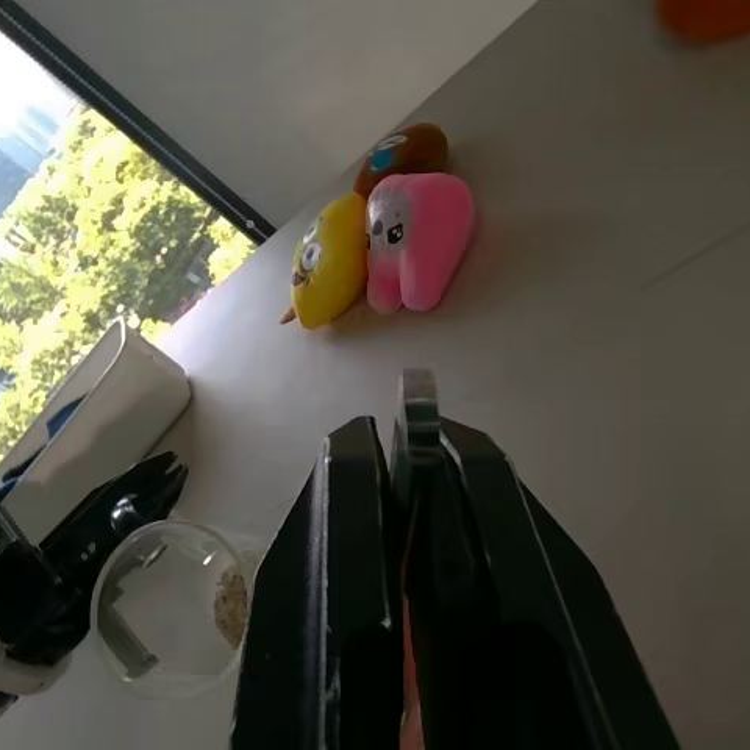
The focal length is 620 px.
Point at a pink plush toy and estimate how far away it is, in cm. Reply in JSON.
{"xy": [419, 227], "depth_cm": 38.8}
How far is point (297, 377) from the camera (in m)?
0.489
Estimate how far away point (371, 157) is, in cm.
48.4
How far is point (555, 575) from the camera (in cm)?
6.4
